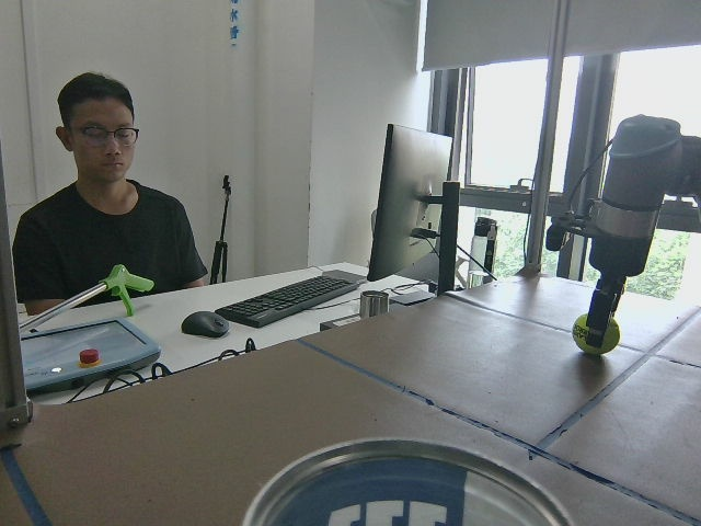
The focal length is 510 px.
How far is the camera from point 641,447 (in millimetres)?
536

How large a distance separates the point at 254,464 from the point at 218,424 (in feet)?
0.280

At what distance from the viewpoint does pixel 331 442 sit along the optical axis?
1.727 feet

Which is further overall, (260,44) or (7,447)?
(260,44)

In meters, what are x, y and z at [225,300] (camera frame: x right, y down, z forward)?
(-0.313, 0.087, 1.269)

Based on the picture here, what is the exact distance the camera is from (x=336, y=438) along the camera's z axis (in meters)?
0.534

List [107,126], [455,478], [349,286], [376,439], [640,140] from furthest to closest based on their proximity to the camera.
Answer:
[349,286]
[107,126]
[640,140]
[376,439]
[455,478]

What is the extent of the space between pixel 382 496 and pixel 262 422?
0.565ft

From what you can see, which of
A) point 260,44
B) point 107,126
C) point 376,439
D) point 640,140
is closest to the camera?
point 376,439

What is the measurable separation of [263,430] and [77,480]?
177mm

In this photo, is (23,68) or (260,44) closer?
(23,68)

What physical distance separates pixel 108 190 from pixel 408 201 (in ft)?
2.402

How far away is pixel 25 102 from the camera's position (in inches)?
81.35

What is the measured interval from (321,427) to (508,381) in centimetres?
27.9

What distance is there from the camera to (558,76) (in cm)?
132.5

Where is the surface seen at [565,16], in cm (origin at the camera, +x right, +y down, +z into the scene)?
(55.6, -64.5, 131.6)

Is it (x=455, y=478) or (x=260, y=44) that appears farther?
(x=260, y=44)

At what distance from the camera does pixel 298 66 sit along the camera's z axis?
2.302 metres

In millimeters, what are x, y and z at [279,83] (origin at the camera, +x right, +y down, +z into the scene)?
(-334, -854, 2390)

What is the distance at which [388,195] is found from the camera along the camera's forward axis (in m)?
1.050

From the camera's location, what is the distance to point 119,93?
1.205 m

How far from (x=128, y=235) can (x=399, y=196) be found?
693mm

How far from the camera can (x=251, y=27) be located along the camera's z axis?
2446 mm
